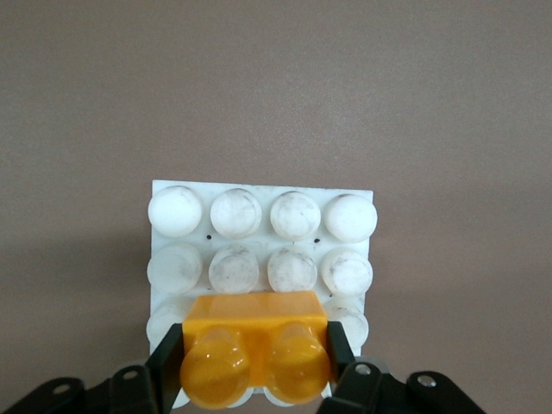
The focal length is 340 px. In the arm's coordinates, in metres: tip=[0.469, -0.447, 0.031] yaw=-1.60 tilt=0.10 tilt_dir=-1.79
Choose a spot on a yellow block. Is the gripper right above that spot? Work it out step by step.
Yellow block: pixel (256, 348)
Spot straight below the gripper: (257, 337)
Offset right in the image ≈ -0.001 m
Offset up in the image ≈ 0.004 m
Image right, in the arm's axes = (cos(yaw), sin(yaw)) = (cos(-1.60), sin(-1.60)) = (-0.029, -1.000)
Image up, in the arm's axes = (-sin(yaw), cos(yaw)) = (1.000, -0.029)
Move = offset right × image right + offset up × image up = -0.001 × (-0.029, -1.000) + 0.004 × (1.000, -0.029) = (0.004, 0.001) m
Target = tip + move = (0.469, -0.447) + (0.004, 0.001) = (0.473, -0.446) m
Distance to move = √(0.004² + 0.001²) = 0.004 m
Lined up (within 0.02 m)? 0.004 < 0.02, so yes
